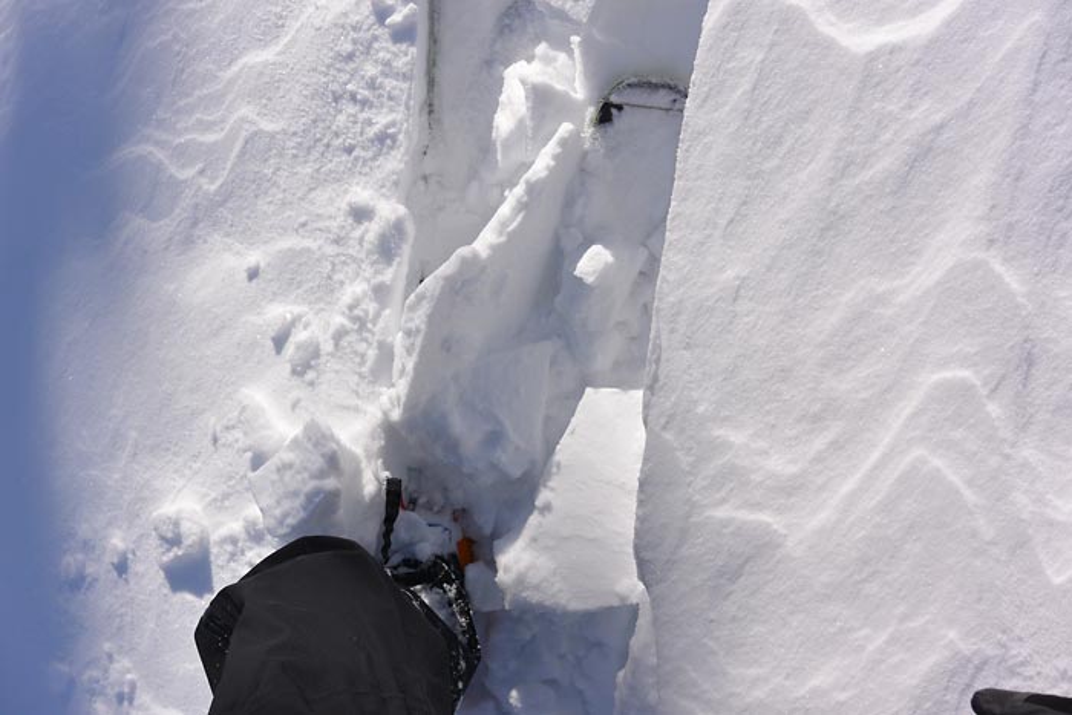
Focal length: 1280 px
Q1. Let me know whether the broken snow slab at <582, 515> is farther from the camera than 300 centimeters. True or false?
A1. false

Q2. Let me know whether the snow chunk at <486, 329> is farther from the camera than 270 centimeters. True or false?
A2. false

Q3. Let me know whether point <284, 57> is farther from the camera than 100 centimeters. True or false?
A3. true

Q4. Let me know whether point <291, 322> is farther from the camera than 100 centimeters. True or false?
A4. true

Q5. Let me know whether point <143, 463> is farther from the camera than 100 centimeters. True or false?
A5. true

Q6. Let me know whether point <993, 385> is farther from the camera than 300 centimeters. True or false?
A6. false

